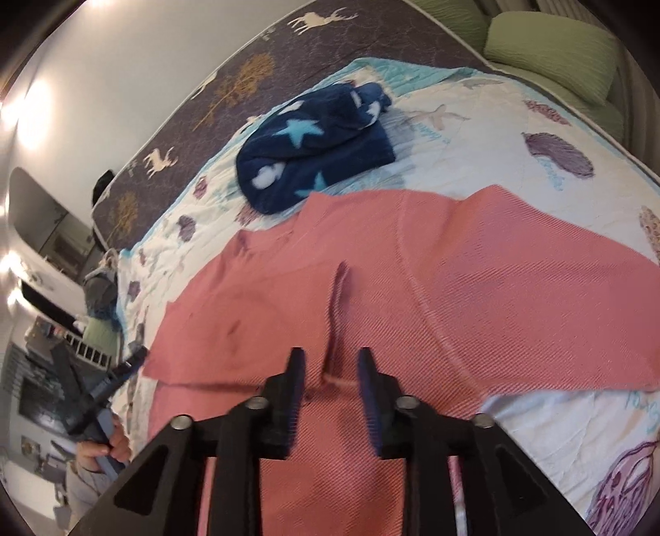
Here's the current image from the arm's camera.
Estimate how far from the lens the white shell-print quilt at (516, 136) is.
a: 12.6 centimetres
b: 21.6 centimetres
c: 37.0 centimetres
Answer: b
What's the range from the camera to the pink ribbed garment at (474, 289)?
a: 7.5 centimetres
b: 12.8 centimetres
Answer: b
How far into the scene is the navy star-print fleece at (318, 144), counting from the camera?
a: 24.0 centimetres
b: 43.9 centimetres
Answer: a
